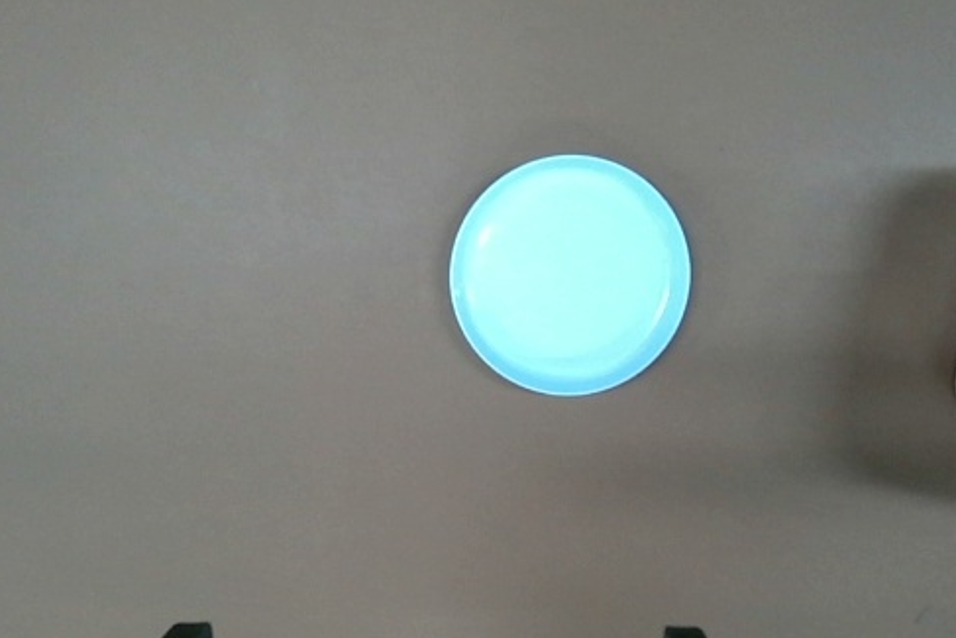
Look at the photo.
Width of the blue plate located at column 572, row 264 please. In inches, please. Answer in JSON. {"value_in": 7.3}
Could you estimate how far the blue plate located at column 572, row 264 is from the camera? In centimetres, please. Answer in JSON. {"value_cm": 59.9}
